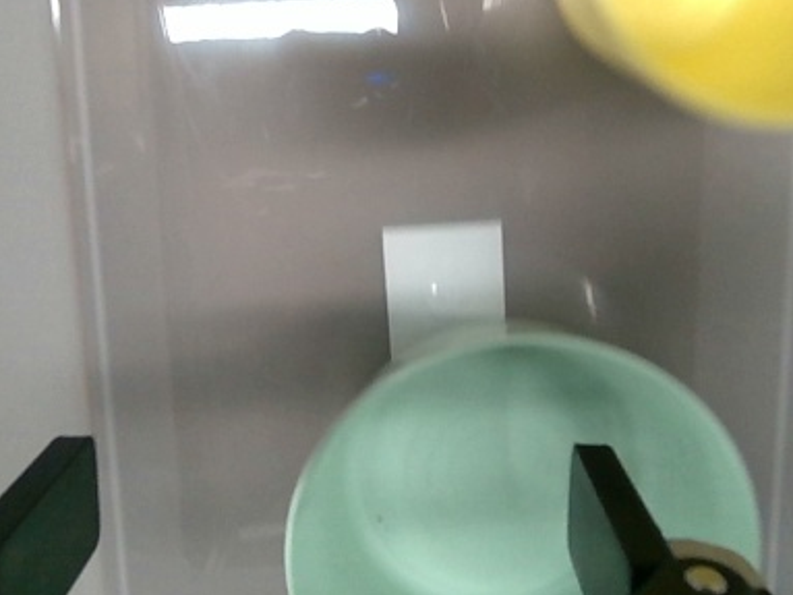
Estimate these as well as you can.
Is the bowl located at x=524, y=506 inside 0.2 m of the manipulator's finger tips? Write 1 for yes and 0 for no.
1
